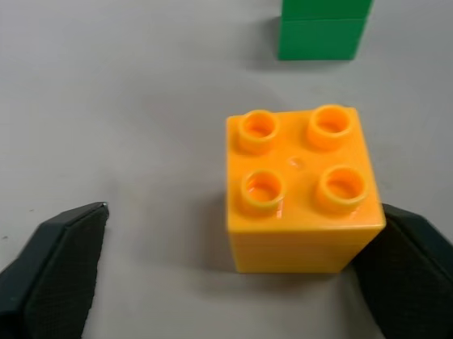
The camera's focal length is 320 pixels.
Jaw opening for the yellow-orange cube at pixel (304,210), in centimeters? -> 3.4cm
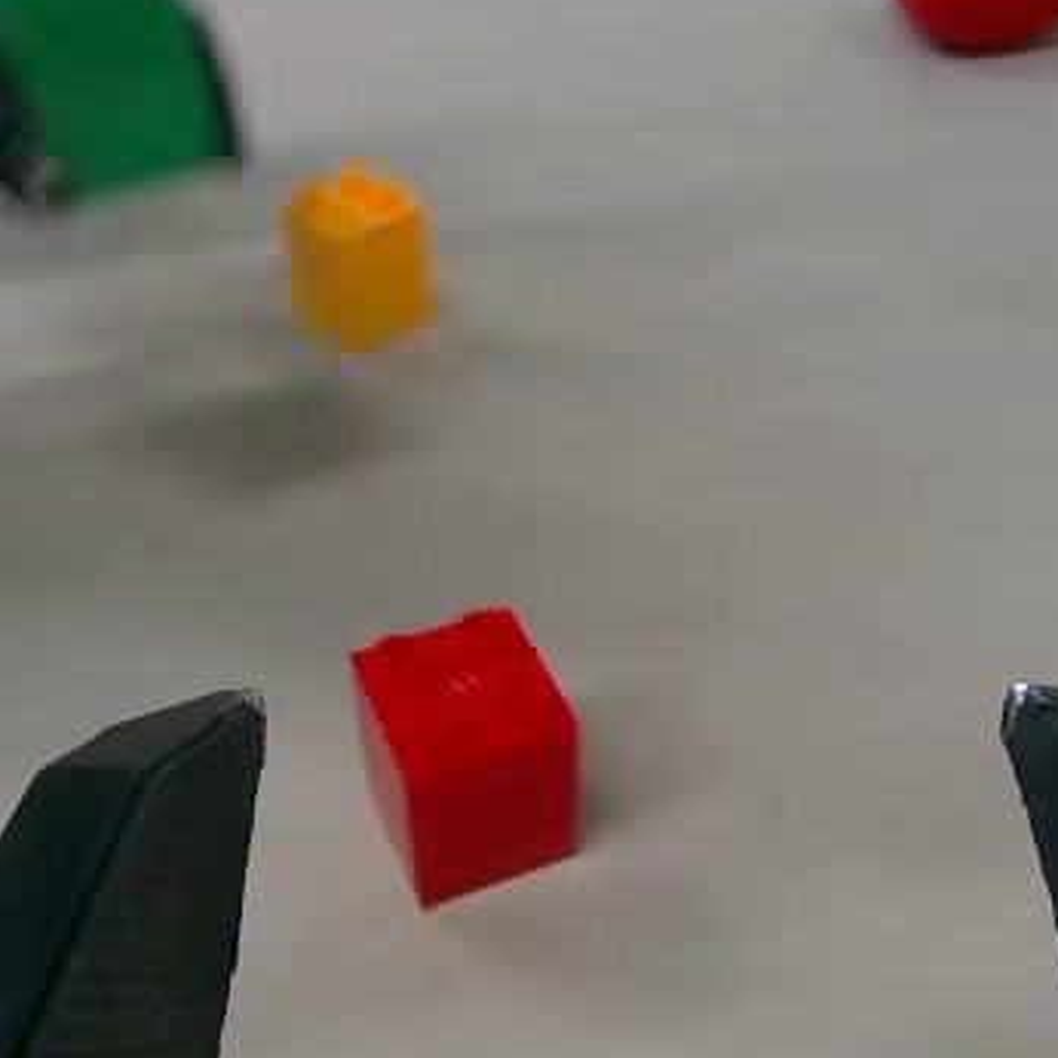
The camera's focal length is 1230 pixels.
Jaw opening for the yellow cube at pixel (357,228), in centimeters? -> 4.0cm
